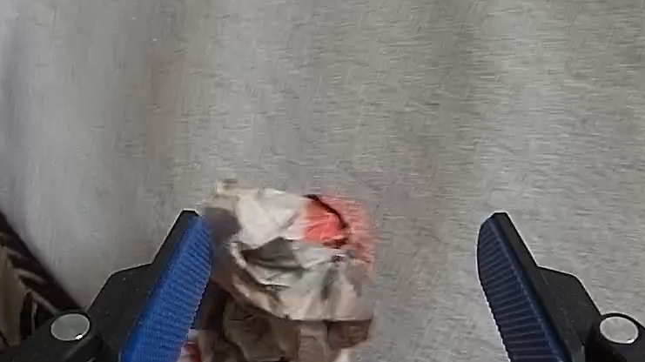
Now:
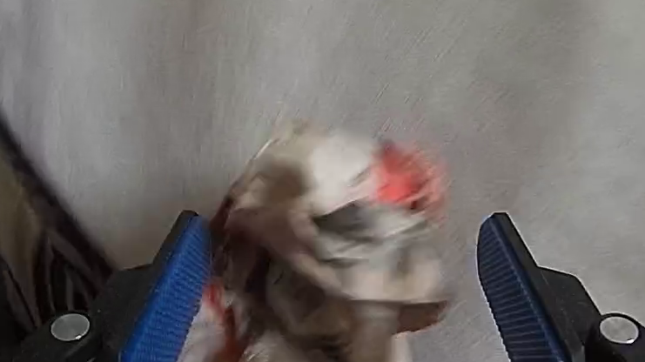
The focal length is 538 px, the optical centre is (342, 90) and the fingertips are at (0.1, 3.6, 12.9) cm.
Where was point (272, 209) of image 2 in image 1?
[216, 253]
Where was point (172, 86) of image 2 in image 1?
[137, 164]
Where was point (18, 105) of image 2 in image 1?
[2, 180]
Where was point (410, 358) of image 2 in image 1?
out of view
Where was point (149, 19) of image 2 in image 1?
[114, 103]
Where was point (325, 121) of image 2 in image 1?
[265, 184]
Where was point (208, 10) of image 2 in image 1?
[164, 94]
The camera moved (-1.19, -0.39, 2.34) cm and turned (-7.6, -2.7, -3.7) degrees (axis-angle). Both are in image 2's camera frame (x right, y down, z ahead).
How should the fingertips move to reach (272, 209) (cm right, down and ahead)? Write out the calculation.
Match in image 1: (216, 253)
Lens distortion: too large to triangulate
Estimated depth ≈ 10.6 cm
Right of the camera = (x − centre x) × depth ÷ focal length = (272 − 342) × 10.6 ÷ 538 = -1.4 cm
Down from the camera = (y − centre y) × depth ÷ focal length = (209 − 90) × 10.6 ÷ 538 = 2.3 cm
From the fingertips = (right, down, depth) − fingertips = (-1.4, 2.3, 10.6) − (0.1, 3.6, 12.9) = (-1.5, -1.3, -2.3) cm
Between the fingers? no
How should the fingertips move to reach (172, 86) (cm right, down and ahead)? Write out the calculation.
Match in image 1: (137, 164)
Lens distortion: too large to triangulate
Estimated depth ≈ 16.3 cm
Right of the camera ≈ -5.3 cm
Down from the camera ≈ -0.1 cm
From the fingertips = (right, down, depth) − fingertips = (-5.3, -0.1, 16.3) − (0.1, 3.6, 12.9) = (-5.4, -3.7, 3.4) cm
Between the fingers? no
